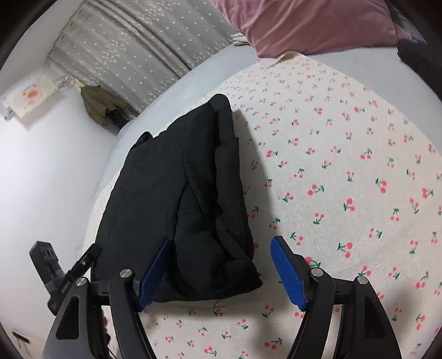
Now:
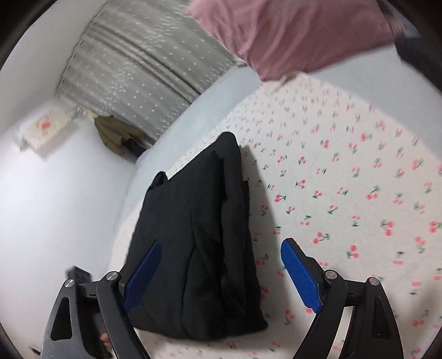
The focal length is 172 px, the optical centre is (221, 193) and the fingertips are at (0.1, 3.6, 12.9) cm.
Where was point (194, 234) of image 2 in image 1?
[186, 172]
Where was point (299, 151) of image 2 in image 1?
[292, 115]
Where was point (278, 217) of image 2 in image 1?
[270, 170]
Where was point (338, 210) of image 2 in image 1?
[333, 165]
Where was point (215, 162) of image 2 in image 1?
[209, 112]
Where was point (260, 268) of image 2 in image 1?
[250, 220]
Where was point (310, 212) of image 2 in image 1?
[303, 166]
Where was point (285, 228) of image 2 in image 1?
[277, 181]
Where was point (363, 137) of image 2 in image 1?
[357, 110]
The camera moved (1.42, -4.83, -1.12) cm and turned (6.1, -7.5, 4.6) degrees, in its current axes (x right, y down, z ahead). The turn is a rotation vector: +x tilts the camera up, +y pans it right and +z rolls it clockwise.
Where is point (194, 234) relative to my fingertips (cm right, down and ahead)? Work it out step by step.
Match in image 1: (186, 172)
Lens distortion: small
Without the rotation = (186, 172) rotated by (-6.1, 7.5, -4.6) degrees = (208, 193)
Disparity in y = 193 - 234 = -41 px
Pixels from centre = 193 - 193 = 0 px
Depth = (focal length × move down - pixels from centre × move ahead) / disparity = (172 × (-4.83) - 0 × (-1.12)) / (-41) = (-830.76 - 0) / (-41) = -830.76 / (-41) = 20.3 cm
Right of the camera = (x - centre x) × depth / focal length = (194 - 221) × 20.3 / 172 = -3.2 cm
Down from the camera = (y - centre y) × depth / focal length = (234 - 193) × 20.3 / 172 = 4.8 cm
From the fingertips = (right, down, depth) - fingertips = (-3.2, 4.8, 20.3) - (0.1, 3.6, 12.9) = (-3.3, 1.2, 7.4) cm
If I closed now, would that point be between the fingertips? no
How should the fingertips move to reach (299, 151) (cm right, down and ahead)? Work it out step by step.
Match in image 1: (292, 115)
Lens distortion: too large to triangulate
Estimated depth ≈ 26.5 cm
Right of the camera ≈ 13.2 cm
Down from the camera ≈ -7.2 cm
From the fingertips = (right, down, depth) - fingertips = (13.2, -7.2, 26.5) - (0.1, 3.6, 12.9) = (13.1, -10.8, 13.6) cm
If I closed now, would that point be between the fingertips? no
